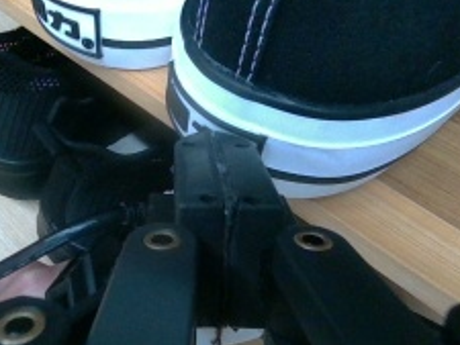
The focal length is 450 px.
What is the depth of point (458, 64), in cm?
10.2
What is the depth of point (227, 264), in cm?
8.1
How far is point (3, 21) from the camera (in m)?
0.451
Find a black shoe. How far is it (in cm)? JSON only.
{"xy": [25, 76], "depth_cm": 25.9}
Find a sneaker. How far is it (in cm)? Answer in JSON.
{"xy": [371, 13], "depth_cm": 9.2}
